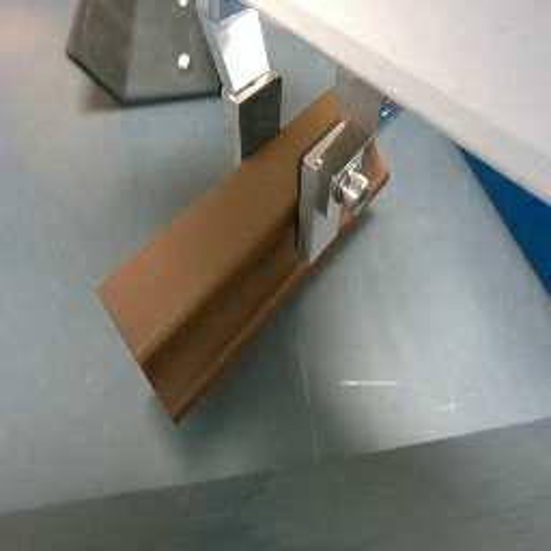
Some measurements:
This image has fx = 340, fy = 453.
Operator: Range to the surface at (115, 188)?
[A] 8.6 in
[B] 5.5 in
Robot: [A] 8.6 in
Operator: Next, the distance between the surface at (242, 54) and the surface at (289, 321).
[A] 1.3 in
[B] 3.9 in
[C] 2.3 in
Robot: [B] 3.9 in
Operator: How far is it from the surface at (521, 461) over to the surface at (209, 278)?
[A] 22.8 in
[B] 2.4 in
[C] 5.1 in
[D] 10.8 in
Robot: [C] 5.1 in
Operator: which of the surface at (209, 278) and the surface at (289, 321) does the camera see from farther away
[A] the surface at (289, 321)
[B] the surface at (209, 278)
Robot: [A] the surface at (289, 321)
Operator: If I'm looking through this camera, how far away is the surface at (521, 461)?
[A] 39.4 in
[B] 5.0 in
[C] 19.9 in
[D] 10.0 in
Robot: [B] 5.0 in
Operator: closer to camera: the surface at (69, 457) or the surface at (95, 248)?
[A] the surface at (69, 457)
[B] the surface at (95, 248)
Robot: [A] the surface at (69, 457)
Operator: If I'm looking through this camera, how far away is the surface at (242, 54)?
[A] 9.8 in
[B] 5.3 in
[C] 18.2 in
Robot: [B] 5.3 in
